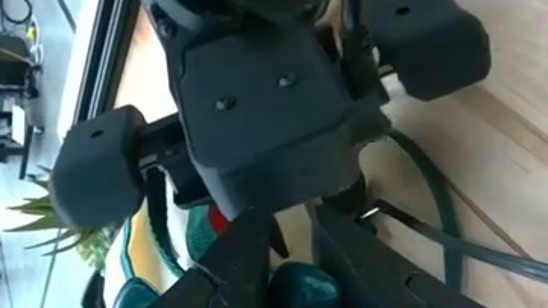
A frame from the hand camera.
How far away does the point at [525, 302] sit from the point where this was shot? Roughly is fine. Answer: about 21 cm
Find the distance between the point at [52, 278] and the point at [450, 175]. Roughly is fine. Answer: about 392 cm
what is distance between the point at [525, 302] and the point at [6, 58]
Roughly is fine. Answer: about 438 cm
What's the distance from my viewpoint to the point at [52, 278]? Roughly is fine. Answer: about 362 cm
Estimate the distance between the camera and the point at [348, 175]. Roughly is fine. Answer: about 16 cm
